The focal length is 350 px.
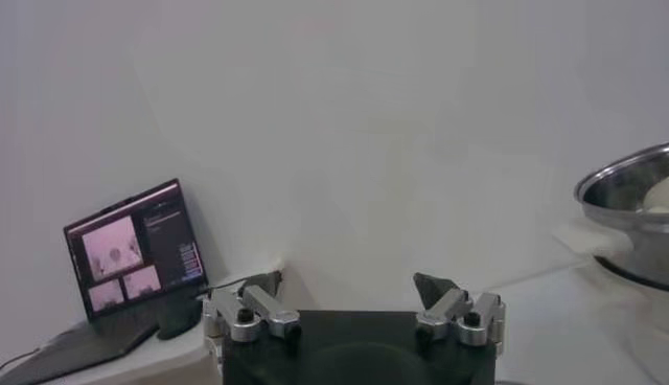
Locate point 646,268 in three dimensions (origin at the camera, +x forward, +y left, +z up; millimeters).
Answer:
(319, -291, -69)

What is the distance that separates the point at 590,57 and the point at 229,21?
709 mm

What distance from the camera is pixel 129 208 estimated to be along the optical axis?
807mm

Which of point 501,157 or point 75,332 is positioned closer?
point 501,157

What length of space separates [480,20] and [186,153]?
67.3 centimetres

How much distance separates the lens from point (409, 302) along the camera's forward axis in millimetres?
746

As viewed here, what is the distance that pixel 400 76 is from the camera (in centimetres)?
68.5

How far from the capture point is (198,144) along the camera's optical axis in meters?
0.779

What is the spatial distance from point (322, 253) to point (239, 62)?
45.1 cm

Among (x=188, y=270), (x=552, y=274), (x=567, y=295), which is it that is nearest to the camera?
(x=567, y=295)

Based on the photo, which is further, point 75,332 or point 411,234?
point 75,332

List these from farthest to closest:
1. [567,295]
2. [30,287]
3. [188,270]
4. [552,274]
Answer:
1. [30,287]
2. [188,270]
3. [552,274]
4. [567,295]

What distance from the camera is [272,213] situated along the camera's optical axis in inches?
30.39

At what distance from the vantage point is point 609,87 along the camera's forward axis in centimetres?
62.7

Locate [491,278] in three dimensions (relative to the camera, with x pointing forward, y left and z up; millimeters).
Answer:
(711, -323, -176)

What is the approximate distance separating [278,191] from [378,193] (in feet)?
0.723

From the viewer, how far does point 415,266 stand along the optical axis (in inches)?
28.91

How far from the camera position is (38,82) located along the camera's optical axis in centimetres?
82.3

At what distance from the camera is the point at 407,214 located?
2.372 ft

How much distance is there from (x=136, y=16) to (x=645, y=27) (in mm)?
1005

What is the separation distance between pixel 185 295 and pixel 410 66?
638 mm

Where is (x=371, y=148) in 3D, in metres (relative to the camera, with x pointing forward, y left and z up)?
(0.716, -0.073, 0.095)

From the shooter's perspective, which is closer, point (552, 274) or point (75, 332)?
point (552, 274)
